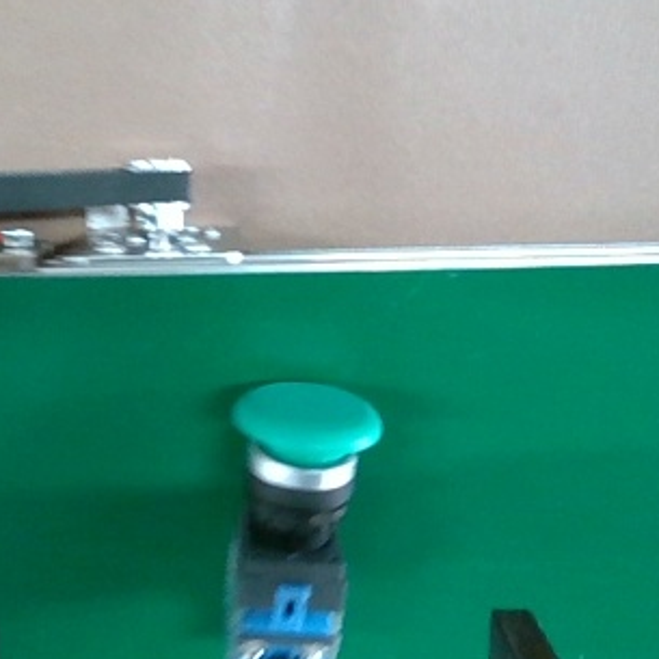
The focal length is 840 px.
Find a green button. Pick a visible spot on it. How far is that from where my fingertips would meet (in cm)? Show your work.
Where the fingertips would meet: at (248, 632), depth ~ 16.4 cm
Green button: at (305, 424), depth ~ 22.5 cm
Forward = object depth - fingertip depth = 22.5 - 16.4 = 6.1 cm
Right of the fingertips ~ 1.2 cm
Down from the fingertips ~ -3.3 cm
Total distance = sqrt(forward**2 + right**2 + down**2) = sqrt(6.1**2 + 1.2**2 + (-3.3)**2) = 7.0 cm
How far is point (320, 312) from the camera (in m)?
0.236
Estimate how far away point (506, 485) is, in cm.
25.4
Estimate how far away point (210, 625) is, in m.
0.255
